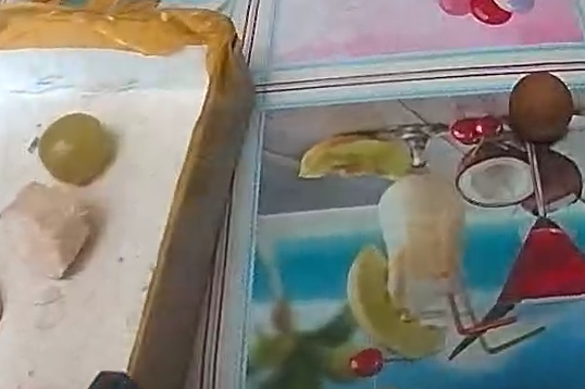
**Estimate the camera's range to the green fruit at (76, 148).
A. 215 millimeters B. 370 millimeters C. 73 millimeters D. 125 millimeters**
A. 215 millimeters

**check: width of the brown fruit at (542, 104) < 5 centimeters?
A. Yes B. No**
A. Yes

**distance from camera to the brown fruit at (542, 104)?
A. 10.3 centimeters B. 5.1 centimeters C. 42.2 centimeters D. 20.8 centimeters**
D. 20.8 centimeters

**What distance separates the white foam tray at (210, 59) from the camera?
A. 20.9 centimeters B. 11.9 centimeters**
A. 20.9 centimeters

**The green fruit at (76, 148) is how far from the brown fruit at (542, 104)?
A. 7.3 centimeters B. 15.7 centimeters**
B. 15.7 centimeters

